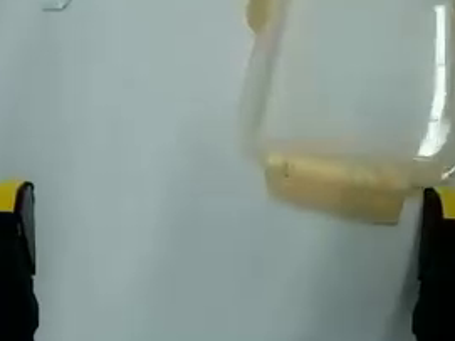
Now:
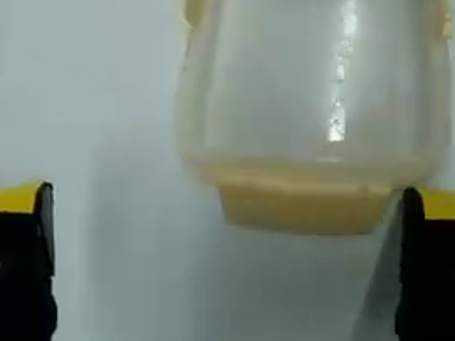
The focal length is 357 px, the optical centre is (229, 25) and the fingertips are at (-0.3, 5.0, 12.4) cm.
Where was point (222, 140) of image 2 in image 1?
[275, 135]
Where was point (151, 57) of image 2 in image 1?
[223, 62]
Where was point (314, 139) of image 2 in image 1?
[354, 136]
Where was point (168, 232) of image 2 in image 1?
[226, 218]
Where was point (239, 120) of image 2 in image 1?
[292, 117]
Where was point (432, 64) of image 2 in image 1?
out of view
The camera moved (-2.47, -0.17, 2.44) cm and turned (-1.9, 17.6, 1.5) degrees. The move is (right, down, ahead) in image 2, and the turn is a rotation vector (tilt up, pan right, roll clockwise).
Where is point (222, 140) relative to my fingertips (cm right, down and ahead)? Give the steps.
In image 1: (275, 135)
Lens distortion: small
Without the rotation = (275, 135) rotated by (1.9, -17.6, -1.5) degrees = (167, 123)
Disparity in x = 167 - 222 = -55 px
Pixels from centre = 167 - 229 = -62 px
Depth = (focal length * move right - pixels from centre * move ahead) / disparity = (357 * (-2.47) - (-62) * 2.44) / (-55) = (-881.79 - (-151.28)) / (-55) = -730.51 / (-55) = 13.3 cm
Right of the camera = (x - centre x) * depth / focal length = (222 - 229) * 13.3 / 357 = -0.3 cm
Down from the camera = (y - centre y) * depth / focal length = (140 - 25) * 13.3 / 357 = 4.3 cm
Offset = (right, down, depth) - fingertips = (-0.3, 4.3, 13.3) - (-0.3, 5.0, 12.4) = (0.0, -0.7, 0.9) cm
Between the fingers? maybe
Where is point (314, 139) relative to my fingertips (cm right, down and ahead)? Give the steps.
In image 1: (354, 136)
Lens distortion: too large to triangulate
Depth ~ 13.2 cm
Right of the camera ~ 3.3 cm
Down from the camera ~ 4.4 cm
Offset = (right, down, depth) - fingertips = (3.3, 4.4, 13.2) - (-0.3, 5.0, 12.4) = (3.6, -0.6, 0.8) cm
Between the fingers? maybe
